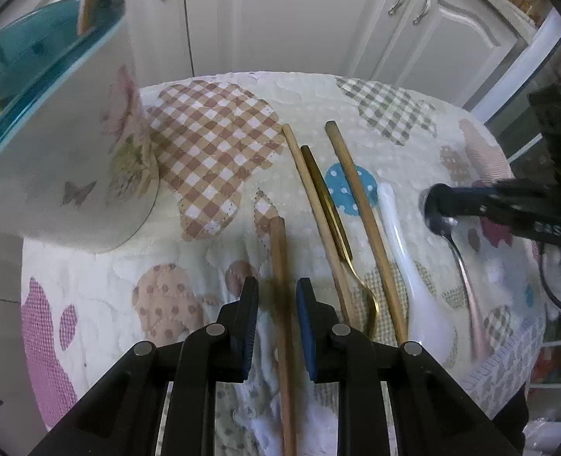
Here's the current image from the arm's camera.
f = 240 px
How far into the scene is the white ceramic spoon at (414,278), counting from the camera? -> 5.5 in
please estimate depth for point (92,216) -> 3.3 in
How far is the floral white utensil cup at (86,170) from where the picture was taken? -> 2.5 in
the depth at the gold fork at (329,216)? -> 5.9 in
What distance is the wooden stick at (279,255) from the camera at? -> 5.5 in
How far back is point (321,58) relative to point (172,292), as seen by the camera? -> 12.7 in
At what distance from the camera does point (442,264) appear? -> 6.0 in
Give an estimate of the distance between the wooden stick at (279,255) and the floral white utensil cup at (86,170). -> 4.3 in
